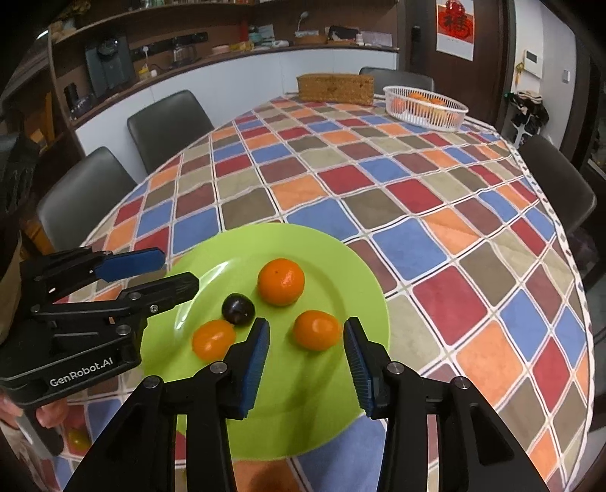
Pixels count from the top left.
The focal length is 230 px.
What is the depth value of the green plate seen at (284,404)? -> Approximately 14.8 cm.
Determine whether the plum seen at (238,309) is located at a distance greater than 30 cm from the camera. (Y/N) -> N.
checking depth order, the woven brown box seen at (335,89) or the white basket seen at (426,104) nearer the camera? -> The white basket.
The point at (216,81) or the point at (182,158): which one is nearer the camera? -> The point at (182,158).
Looking at this photo, what's the depth of the point at (277,205)? -> Approximately 30.0 cm.
What's the distance to the point at (418,320) from the camera position? -> Approximately 18.8 cm.
Depth estimate for the point at (322,142), please. -> Approximately 42.2 cm.
Distance of the point at (335,298) from the lens? -> Approximately 19.8 cm.
